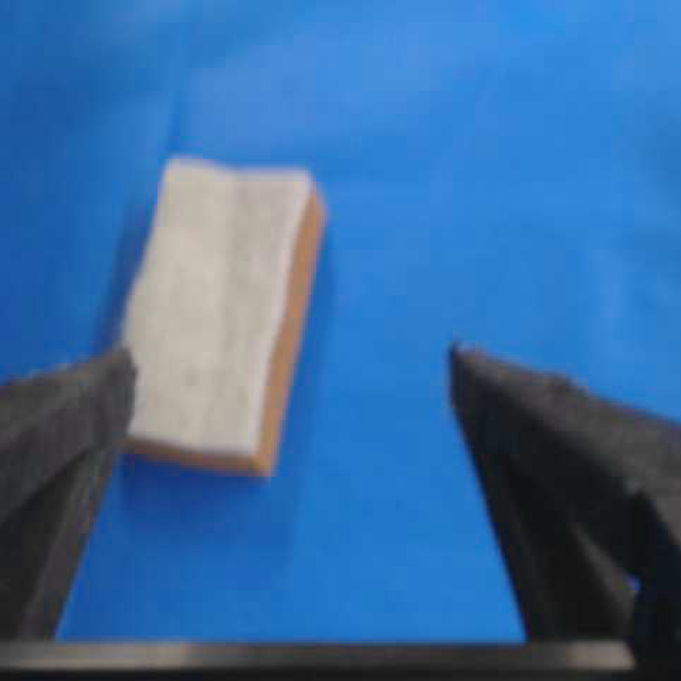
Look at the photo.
Check whether the sponge measures more than 120 millimetres from side to side. No
Find the distance between the sponge and the camera. Approx. 287 millimetres
what length is the sponge Approx. 103 millimetres
